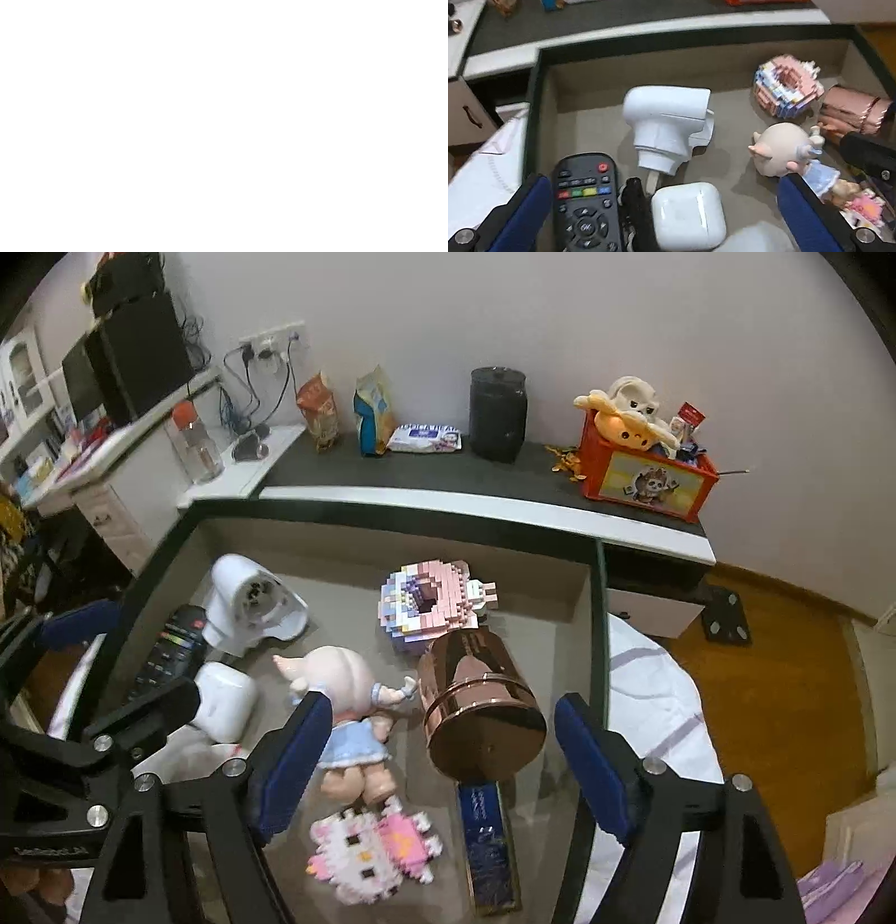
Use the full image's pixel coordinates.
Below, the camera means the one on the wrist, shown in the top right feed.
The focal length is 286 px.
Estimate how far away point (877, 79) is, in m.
0.20
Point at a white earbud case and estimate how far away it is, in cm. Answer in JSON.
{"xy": [688, 224], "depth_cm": 15.0}
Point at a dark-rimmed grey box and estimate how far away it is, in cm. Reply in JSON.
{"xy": [595, 59], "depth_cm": 20.7}
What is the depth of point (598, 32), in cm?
76.3
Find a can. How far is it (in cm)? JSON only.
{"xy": [852, 110], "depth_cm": 16.9}
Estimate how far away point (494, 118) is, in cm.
83.7
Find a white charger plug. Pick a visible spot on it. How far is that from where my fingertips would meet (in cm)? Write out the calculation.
Where the fingertips would meet: at (661, 169), depth ≈ 13.1 cm
White charger plug: at (664, 119), depth ≈ 16.5 cm
Forward = object depth - fingertip depth = 16.5 - 13.1 = 3.4 cm
Right of the fingertips ≈ 0.2 cm
Down from the fingertips ≈ -2.0 cm
Straight-line distance = √(forward² + right² + down²) = √(3.4² + 0.2² + (-2.0)²) = 3.9 cm
